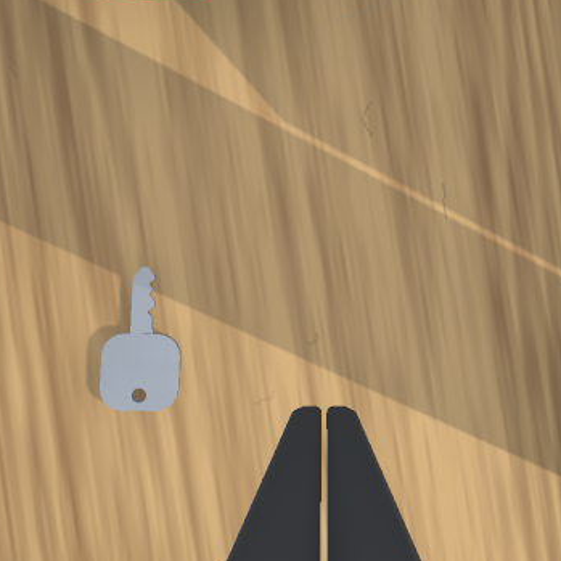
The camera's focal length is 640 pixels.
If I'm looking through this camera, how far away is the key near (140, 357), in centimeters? 18.4 centimeters
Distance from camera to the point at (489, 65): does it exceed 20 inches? no
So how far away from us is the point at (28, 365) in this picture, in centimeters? 18.6 centimeters
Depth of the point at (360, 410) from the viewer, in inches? 7.4 inches
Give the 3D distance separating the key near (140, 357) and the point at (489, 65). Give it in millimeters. 134 millimeters
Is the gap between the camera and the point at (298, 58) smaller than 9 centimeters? no
